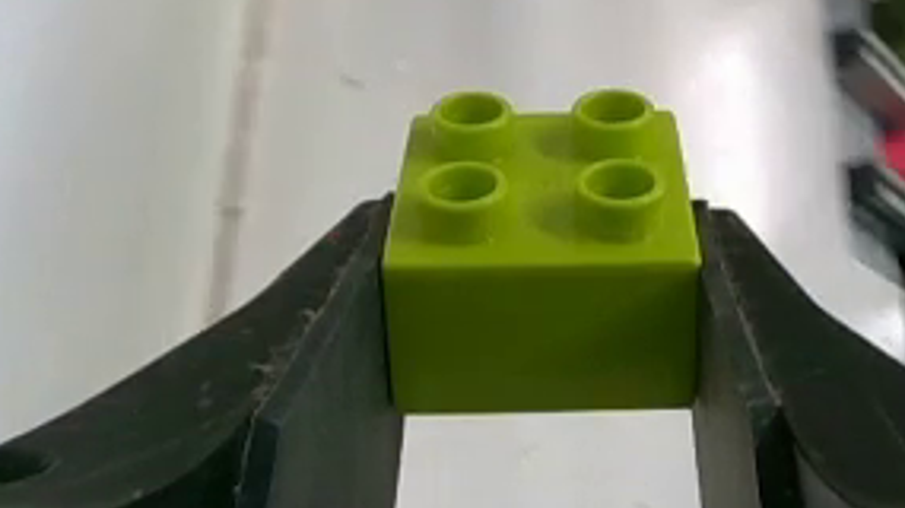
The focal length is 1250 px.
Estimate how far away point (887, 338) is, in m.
0.858
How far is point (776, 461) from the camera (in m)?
0.080
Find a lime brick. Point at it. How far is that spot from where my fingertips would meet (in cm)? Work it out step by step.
Where the fingertips would meet: at (549, 235), depth: about 14.9 cm
Lime brick: at (541, 255), depth: about 12.6 cm
Ahead = object depth - fingertip depth = 12.6 - 14.9 = -2.3 cm
Right of the fingertips: about 0.0 cm
Down from the fingertips: about -0.1 cm
Distance = sqrt(ahead^2 + right^2 + down^2) = sqrt((-2.3)^2 + 0.0^2 + (-0.1)^2) = 2.3 cm
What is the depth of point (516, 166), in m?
0.140
